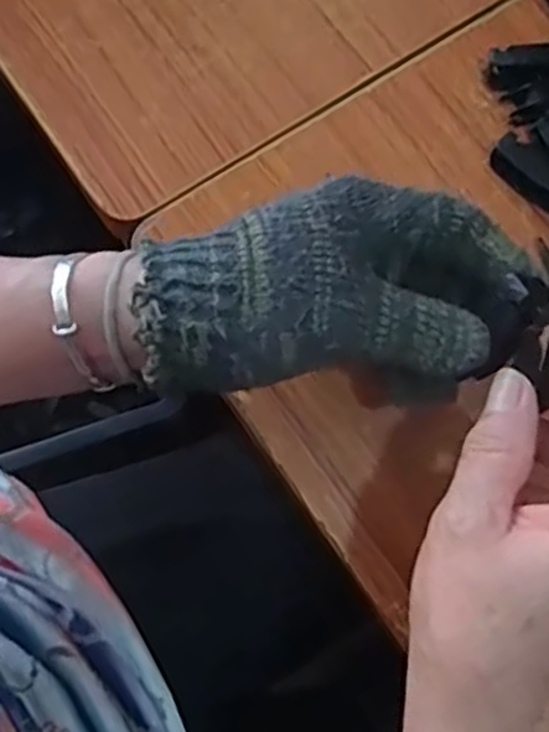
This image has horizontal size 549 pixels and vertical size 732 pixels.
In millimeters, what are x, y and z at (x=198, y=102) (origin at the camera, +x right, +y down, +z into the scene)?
(-39, -138, 418)

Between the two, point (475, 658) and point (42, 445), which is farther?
point (42, 445)

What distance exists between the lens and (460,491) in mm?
269

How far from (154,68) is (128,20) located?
0.108 feet

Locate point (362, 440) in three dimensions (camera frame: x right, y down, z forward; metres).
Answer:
(0.041, 0.034, 0.373)

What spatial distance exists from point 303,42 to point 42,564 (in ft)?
1.019

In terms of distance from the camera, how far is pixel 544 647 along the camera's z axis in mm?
243

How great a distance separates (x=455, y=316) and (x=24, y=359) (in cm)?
16.7

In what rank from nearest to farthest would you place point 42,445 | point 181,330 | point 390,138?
point 181,330, point 390,138, point 42,445

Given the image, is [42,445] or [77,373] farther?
[42,445]

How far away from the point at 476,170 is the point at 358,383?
131 mm

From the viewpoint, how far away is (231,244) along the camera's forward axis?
0.295 metres

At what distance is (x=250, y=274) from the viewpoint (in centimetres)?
28.8

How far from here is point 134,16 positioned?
16.90 inches

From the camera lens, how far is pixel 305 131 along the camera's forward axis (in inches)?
16.27

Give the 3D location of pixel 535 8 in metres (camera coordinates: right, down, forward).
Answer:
(0.144, -0.198, 0.432)

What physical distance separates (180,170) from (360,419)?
0.155 meters

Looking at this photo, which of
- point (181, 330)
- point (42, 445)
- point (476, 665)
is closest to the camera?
point (476, 665)

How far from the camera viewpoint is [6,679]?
0.365 meters

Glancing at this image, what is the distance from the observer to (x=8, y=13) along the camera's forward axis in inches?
16.93

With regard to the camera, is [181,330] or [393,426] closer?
[181,330]

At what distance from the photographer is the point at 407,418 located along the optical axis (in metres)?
0.374

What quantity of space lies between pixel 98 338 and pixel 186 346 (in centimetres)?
3.5
